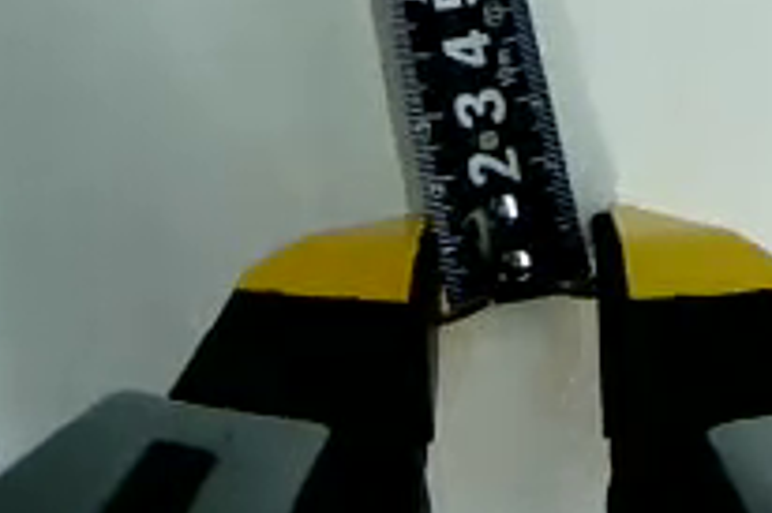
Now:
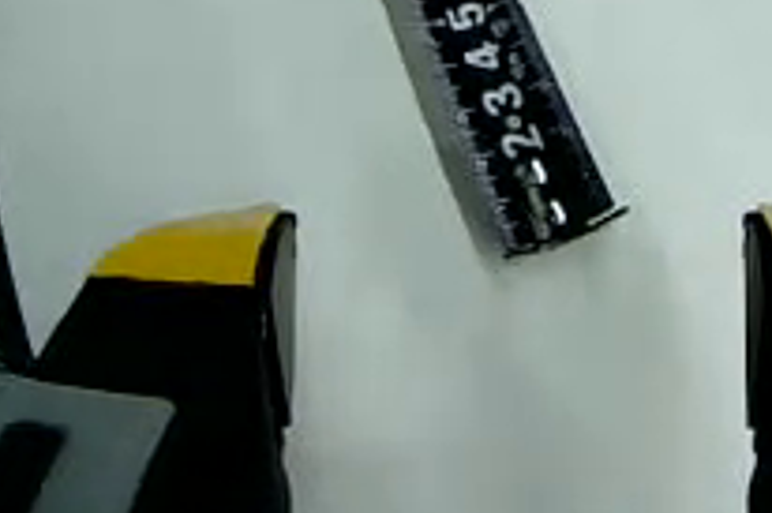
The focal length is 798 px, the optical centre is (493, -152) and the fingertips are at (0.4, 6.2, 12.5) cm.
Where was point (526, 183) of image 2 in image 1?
[486, 226]
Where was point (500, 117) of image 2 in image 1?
[473, 131]
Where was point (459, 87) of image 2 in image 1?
[427, 87]
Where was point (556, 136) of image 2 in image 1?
[536, 169]
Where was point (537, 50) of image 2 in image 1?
[533, 51]
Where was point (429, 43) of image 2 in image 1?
[401, 21]
